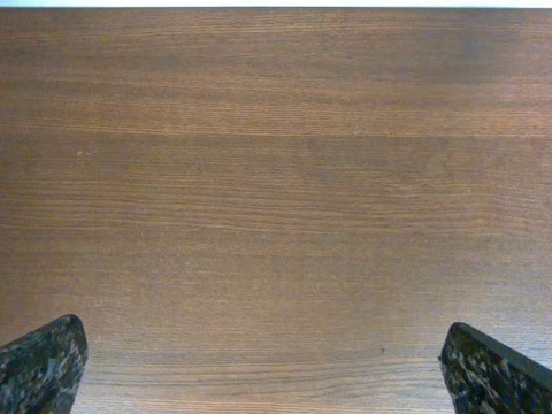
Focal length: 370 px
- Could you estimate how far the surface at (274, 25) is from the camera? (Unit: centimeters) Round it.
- Estimated at 42 centimeters.
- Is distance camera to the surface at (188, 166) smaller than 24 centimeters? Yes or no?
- No.
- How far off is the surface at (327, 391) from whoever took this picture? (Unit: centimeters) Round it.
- Close to 38 centimeters.
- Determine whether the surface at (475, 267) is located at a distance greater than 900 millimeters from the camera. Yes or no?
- No.
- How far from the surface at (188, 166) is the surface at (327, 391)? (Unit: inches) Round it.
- Roughly 11 inches.
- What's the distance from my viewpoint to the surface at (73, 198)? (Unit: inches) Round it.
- I'd say 16 inches.
